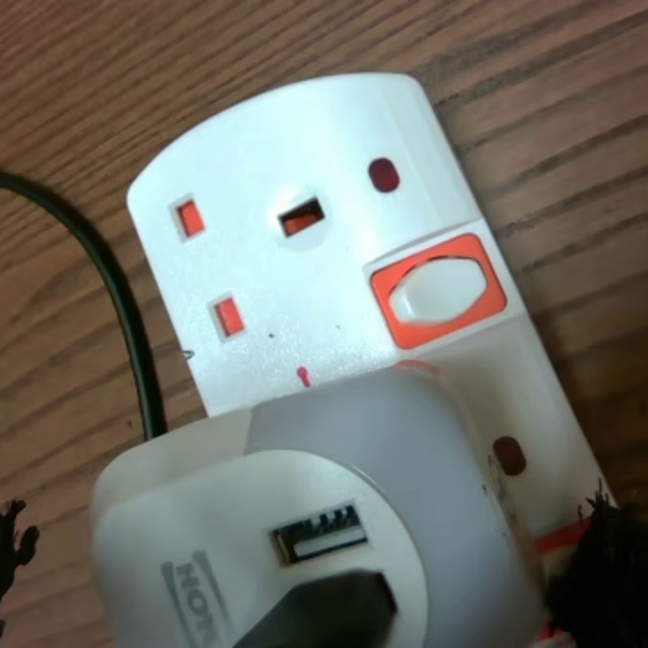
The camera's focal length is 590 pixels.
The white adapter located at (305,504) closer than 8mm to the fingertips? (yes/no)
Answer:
No
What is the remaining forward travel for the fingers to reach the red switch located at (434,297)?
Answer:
I'd say 0.027m.
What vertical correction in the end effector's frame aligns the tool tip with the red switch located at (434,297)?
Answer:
It's 0.031m up in the gripper's frame.
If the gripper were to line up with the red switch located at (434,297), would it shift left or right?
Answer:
Right for the red switch located at (434,297).
